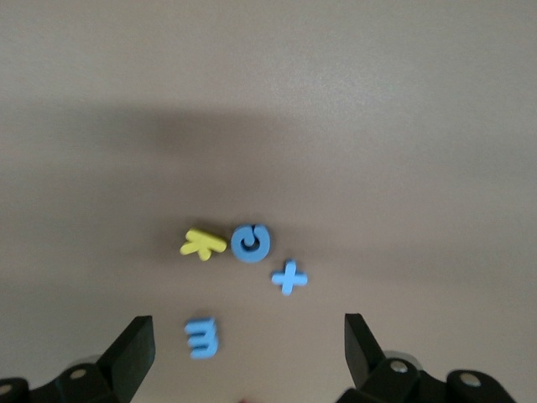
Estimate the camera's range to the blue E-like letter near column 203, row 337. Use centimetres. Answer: Close to 28.8 cm.
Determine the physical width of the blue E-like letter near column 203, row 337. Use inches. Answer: 1.1 in or so.
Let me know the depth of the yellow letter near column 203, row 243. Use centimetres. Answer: Roughly 26.3 cm from the viewpoint.
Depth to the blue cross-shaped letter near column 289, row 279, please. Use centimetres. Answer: Close to 27.4 cm.
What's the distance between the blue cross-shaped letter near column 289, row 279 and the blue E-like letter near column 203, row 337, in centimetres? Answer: Looks like 9.5 cm.
